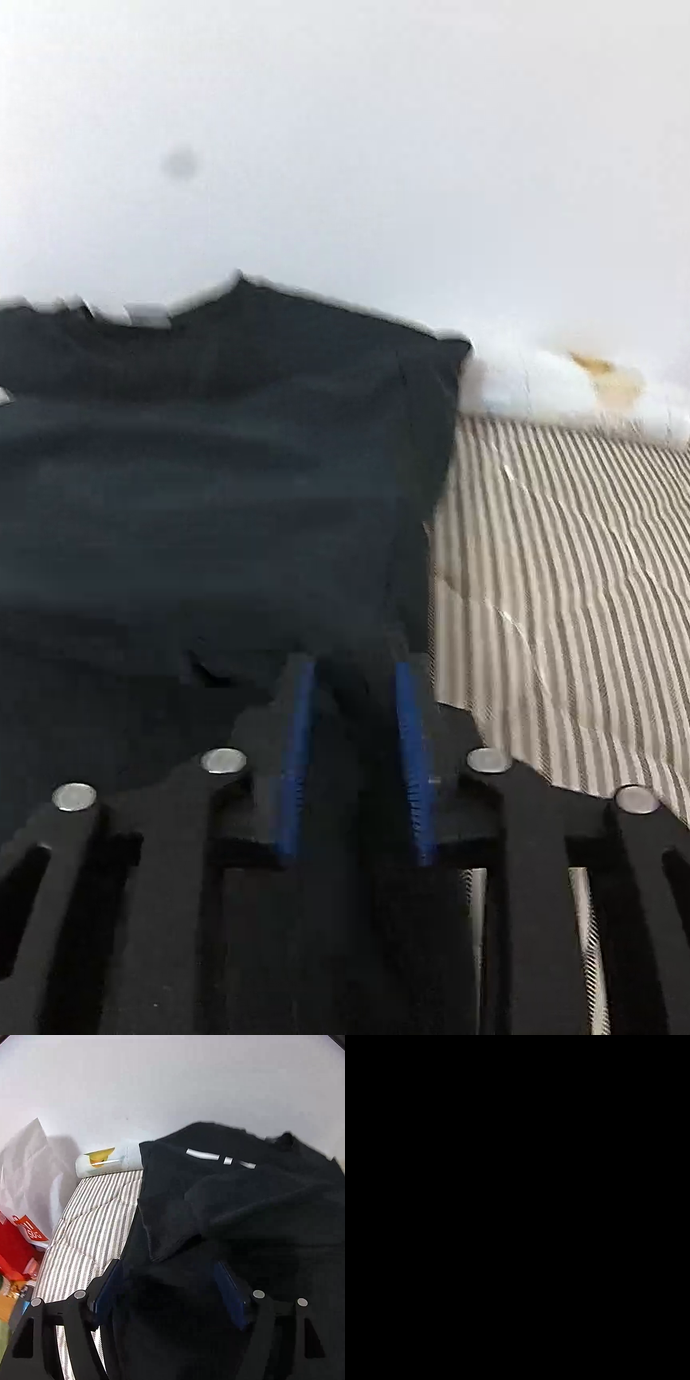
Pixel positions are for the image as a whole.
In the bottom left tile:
camera to the striped bed cover at column 92, row 1226 distance pls
(Unit: cm) Leave out the unit. Answer: 21.3
camera to point column 178, row 1153 distance pls
(Unit: cm) Leave out the unit. Answer: 25.9
camera to point column 62, row 1110 distance pls
(Unit: cm) Leave out the unit. Answer: 25.7
camera to point column 95, row 1221 distance pls
(Unit: cm) Leave out the unit. Answer: 22.0
camera to point column 163, row 1176 distance pls
(Unit: cm) Leave out the unit. Answer: 22.6
camera to point column 41, row 1223 distance pls
(Unit: cm) Leave out the unit. Answer: 27.8
What's the z-distance of point column 125, row 1341 from the camera? (Unit: cm) Leave out the unit. Answer: 9.9
Is point column 143, row 1084 in excess of 50 cm from the lens? Yes or no? Answer: no
